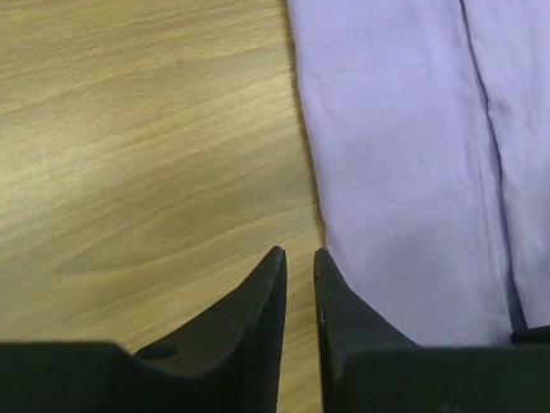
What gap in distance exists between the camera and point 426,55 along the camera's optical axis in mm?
298

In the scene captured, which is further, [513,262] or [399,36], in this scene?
[513,262]

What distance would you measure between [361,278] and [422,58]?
0.457 ft

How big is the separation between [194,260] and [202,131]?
0.069 m

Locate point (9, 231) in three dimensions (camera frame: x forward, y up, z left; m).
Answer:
(0.246, -0.012, 0.126)

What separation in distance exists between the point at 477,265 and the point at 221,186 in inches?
6.84

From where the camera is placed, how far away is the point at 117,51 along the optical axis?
25.4 centimetres

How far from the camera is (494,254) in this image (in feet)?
1.041

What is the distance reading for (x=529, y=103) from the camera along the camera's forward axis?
12.55 inches

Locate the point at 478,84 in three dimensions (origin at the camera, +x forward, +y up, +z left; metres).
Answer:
(0.309, 0.079, -0.132)

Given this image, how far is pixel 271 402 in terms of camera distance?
11.3cm

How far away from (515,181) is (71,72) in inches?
10.73

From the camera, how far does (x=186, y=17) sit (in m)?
0.262

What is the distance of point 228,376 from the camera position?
64 millimetres

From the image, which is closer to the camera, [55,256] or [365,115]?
[55,256]

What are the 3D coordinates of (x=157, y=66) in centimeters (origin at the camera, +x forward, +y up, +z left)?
(26.0, 7.2, 6.0)

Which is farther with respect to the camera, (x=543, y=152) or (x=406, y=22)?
(x=543, y=152)

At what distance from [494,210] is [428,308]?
0.258 ft

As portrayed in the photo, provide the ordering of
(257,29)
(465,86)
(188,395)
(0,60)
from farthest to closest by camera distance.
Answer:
(465,86)
(257,29)
(0,60)
(188,395)

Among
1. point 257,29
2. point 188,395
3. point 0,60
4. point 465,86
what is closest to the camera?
point 188,395

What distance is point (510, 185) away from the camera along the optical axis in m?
0.316

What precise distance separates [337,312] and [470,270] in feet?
0.817

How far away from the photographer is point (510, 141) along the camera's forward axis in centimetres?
31.5
